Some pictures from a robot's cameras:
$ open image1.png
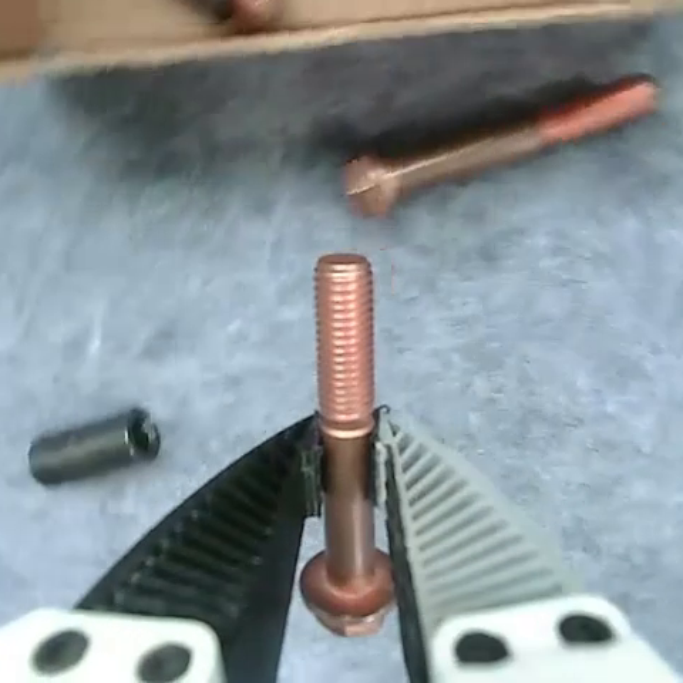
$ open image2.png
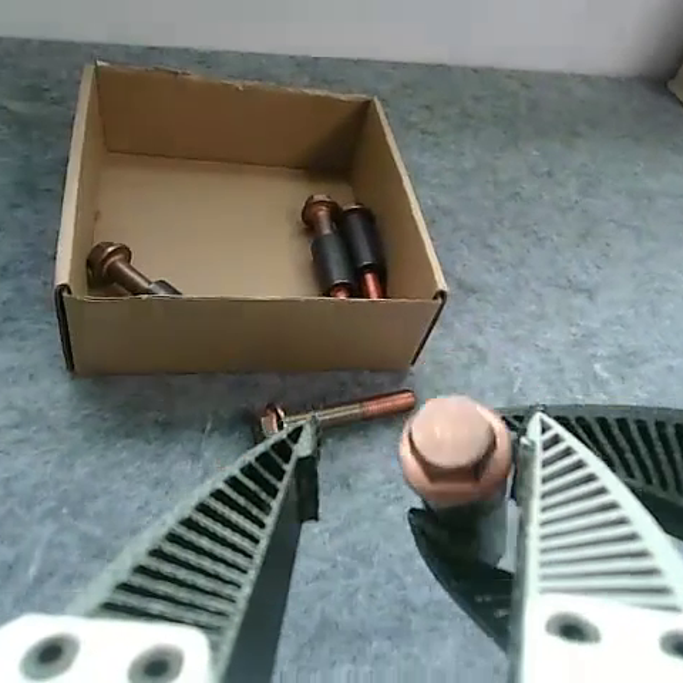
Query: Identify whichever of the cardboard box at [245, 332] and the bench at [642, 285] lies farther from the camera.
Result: the bench
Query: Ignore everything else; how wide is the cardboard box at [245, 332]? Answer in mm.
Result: approximately 152mm
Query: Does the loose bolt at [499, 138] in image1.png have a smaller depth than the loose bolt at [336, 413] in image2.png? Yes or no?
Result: yes
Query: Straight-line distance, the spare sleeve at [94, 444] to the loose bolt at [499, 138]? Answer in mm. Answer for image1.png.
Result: approximately 142mm
